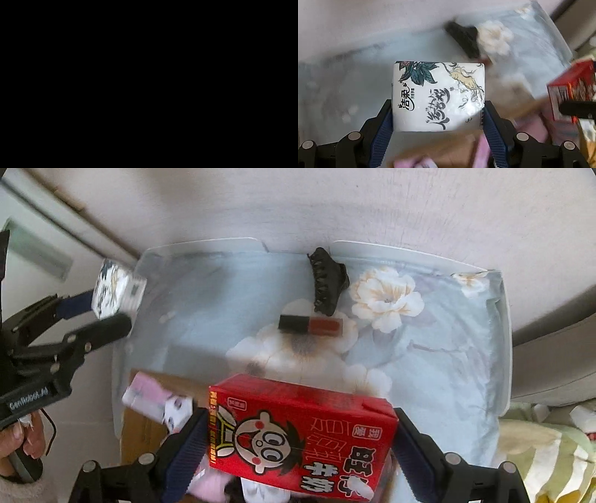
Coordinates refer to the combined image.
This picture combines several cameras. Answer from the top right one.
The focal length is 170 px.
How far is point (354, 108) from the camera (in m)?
0.296
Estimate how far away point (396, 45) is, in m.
0.344
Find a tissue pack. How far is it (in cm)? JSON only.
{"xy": [439, 95], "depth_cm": 10.8}
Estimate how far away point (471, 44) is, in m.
0.357
